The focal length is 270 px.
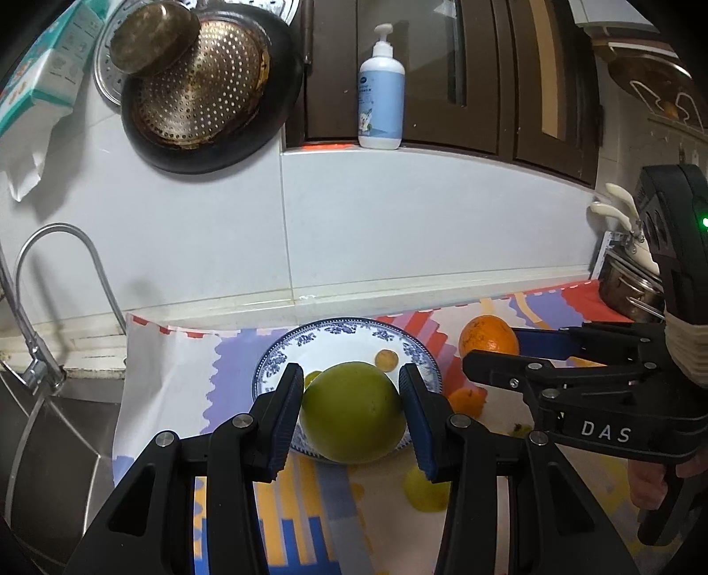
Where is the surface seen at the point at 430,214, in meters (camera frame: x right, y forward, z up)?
(0.112, 0.360, 0.122)

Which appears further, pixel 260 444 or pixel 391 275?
pixel 391 275

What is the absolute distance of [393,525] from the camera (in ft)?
0.55

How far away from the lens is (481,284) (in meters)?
0.43

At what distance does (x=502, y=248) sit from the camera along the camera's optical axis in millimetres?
418

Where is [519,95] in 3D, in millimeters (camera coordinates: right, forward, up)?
(316, 325, 385)

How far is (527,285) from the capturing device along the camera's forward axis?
1.506 feet

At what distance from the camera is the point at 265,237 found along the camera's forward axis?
33.1cm

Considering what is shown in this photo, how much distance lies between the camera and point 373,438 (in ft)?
0.32

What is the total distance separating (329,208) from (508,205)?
0.962 ft

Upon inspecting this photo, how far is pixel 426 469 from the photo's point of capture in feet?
0.22

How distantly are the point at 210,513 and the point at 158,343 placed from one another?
0.34 m

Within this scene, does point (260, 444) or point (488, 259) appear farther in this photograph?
point (488, 259)

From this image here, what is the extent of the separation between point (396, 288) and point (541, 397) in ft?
1.10

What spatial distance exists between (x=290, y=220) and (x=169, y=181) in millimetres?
171

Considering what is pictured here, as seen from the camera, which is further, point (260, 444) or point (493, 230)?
point (493, 230)

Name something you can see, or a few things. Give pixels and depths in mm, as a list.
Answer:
- big round orange (488, 337): 144 mm
- blue-and-white patterned china plate (354, 333): 377 mm
- small brownish fruit (386, 359): 312 mm
- large round green citrus fruit (353, 412): 97 mm

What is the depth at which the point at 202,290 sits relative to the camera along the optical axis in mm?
348
